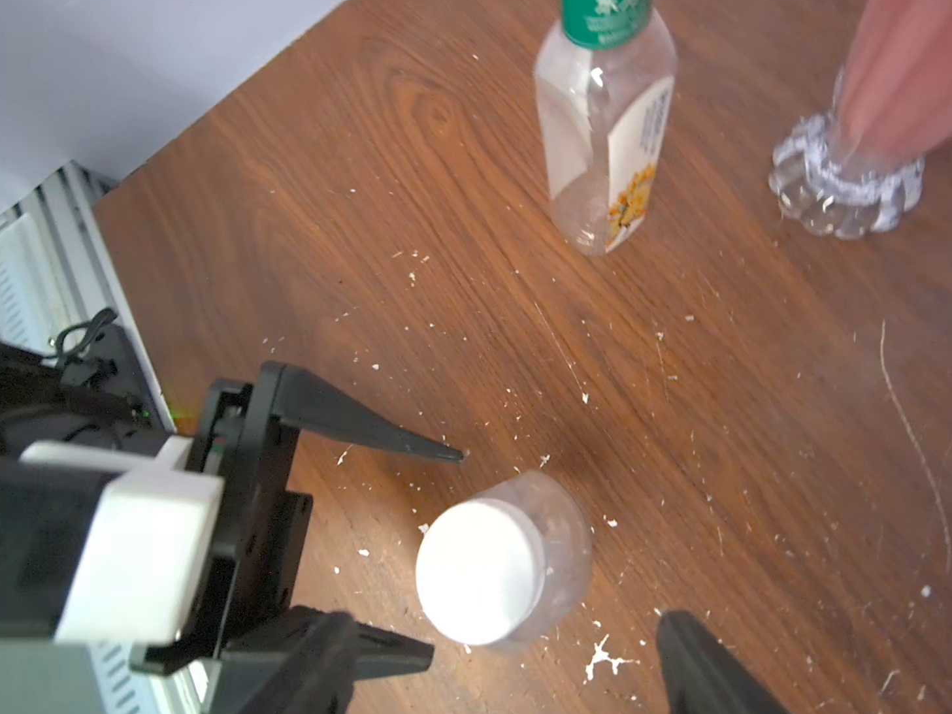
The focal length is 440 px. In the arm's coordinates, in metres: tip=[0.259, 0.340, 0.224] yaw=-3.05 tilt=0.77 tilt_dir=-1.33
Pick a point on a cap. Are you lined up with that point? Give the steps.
Cap: pixel (481, 569)
Spot straight below the gripper: (511, 603)
Error right in the picture ≈ -0.009 m
Error up in the picture ≈ 0.009 m
Picture right, in the arm's axes = (cos(yaw), sin(yaw)) = (cos(-3.05), sin(-3.05)) = (-0.996, -0.091)
Picture up, in the arm's axes = (-sin(yaw), cos(yaw)) = (0.091, -0.996)
Move = error right × picture right + error up × picture up = -0.009 × (-0.996, -0.091) + 0.009 × (0.091, -0.996) = (0.010, -0.008) m
Target = tip + move = (0.259, 0.340) + (0.010, -0.008) = (0.269, 0.332) m
Length of the move = √(0.010² + (-0.008)²) = 0.013 m
Lined up (within 0.02 m)? 0.013 < 0.02, so yes
